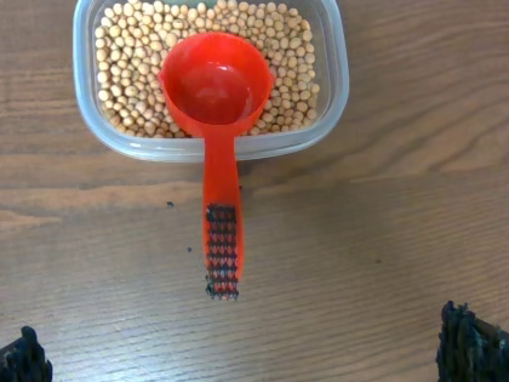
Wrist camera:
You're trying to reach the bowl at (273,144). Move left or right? right
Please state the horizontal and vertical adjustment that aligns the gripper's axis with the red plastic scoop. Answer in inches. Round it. 0 inches to the left, 2 inches up
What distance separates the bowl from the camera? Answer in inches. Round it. approximately 9 inches
